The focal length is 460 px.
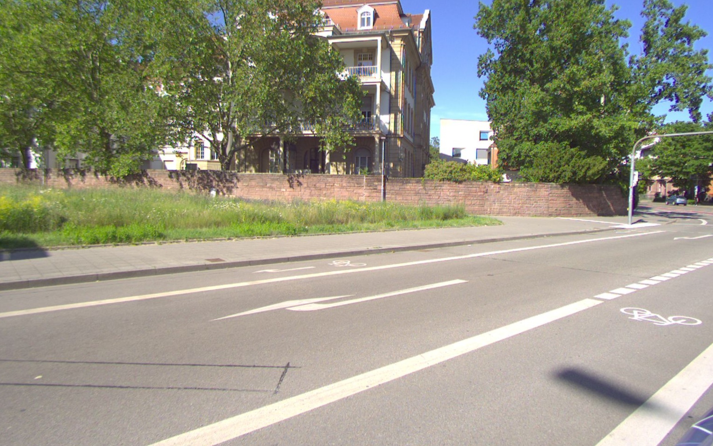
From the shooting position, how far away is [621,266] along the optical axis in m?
10.5

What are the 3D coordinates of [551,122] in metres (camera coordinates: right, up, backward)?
(13.90, 6.92, -33.24)

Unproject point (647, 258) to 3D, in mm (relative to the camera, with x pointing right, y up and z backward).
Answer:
(7353, -854, -12071)

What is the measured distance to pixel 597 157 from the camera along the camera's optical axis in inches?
1252

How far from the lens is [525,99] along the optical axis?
32.8 meters

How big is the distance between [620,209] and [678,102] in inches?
344

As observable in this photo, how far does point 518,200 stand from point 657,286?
2402 cm

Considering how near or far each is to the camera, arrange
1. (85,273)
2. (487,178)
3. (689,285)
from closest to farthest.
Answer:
(85,273) < (689,285) < (487,178)

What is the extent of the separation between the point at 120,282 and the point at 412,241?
8.54m

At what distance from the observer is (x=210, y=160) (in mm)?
67328

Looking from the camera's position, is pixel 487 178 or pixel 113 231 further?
pixel 487 178

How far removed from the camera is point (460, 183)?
99.5 ft

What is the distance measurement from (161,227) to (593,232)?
1779 centimetres

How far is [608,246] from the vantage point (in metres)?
14.9

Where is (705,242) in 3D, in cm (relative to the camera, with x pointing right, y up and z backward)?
(1220, -63, -1671)

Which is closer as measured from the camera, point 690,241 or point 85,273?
point 85,273

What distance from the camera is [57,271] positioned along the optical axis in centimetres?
776

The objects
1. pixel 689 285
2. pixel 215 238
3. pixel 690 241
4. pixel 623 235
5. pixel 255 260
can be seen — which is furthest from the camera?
pixel 623 235

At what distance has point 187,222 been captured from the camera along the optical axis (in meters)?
13.8

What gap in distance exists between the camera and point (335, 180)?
30.3 m

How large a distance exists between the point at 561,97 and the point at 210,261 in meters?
31.5

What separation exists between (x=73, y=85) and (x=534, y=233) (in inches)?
1280

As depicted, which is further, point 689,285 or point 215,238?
point 215,238
